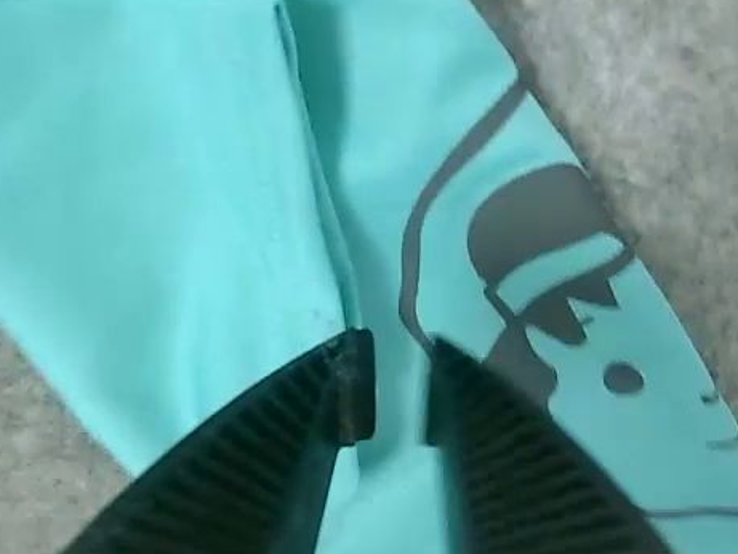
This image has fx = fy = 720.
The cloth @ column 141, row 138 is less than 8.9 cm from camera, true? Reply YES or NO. NO
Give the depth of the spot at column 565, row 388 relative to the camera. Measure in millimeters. 169 mm
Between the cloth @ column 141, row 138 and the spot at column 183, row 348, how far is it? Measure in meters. 0.05 m
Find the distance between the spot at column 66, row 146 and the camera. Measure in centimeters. 15 cm
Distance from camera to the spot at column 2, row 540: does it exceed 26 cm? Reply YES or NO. NO
